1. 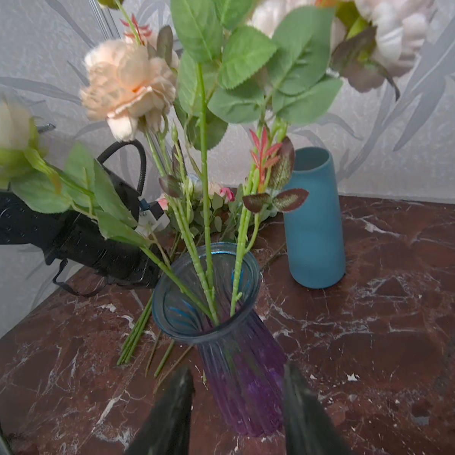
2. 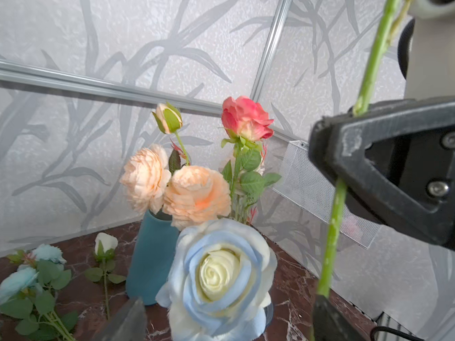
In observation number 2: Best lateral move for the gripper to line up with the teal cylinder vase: left.
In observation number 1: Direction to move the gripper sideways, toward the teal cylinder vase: right.
